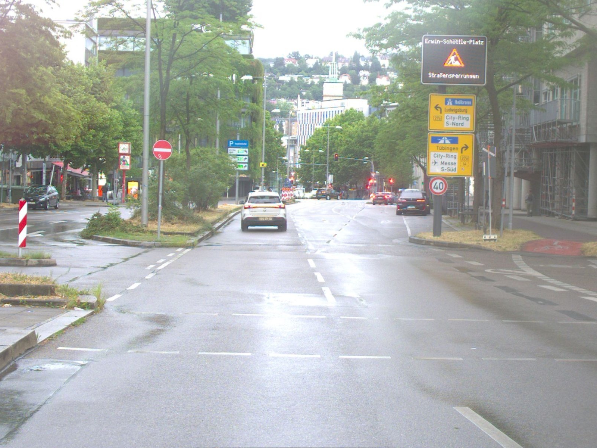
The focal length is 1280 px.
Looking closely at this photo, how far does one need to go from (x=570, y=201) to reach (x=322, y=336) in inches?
2434

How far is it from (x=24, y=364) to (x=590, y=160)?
65.3 metres

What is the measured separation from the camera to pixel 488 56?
41314 mm

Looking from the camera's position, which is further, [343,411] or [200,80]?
[200,80]

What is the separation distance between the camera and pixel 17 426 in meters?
8.64

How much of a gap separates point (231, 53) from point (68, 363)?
37783 millimetres

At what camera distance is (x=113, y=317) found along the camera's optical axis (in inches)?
632

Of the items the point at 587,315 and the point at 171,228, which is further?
the point at 171,228

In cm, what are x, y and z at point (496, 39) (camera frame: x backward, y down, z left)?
(-4098, -586, -634)

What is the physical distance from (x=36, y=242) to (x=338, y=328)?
14050mm

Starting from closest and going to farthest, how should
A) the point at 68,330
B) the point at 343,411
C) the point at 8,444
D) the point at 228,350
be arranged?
1. the point at 8,444
2. the point at 343,411
3. the point at 228,350
4. the point at 68,330

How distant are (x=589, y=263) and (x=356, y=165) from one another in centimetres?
1197

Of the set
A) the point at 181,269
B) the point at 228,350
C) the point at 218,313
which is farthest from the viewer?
the point at 181,269

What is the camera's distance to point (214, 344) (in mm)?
13363

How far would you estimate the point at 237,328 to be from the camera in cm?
1512

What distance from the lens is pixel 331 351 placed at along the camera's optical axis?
1305 cm

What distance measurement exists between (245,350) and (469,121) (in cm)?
2976

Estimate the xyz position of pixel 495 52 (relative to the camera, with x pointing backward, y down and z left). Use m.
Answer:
(-40.99, -5.47, -6.32)

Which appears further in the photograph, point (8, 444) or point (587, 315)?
point (587, 315)

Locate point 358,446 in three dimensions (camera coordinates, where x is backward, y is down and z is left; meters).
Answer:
(-8.04, 1.39, -0.37)

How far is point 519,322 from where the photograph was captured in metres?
16.4

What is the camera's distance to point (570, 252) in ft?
118

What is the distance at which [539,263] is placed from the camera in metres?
31.4
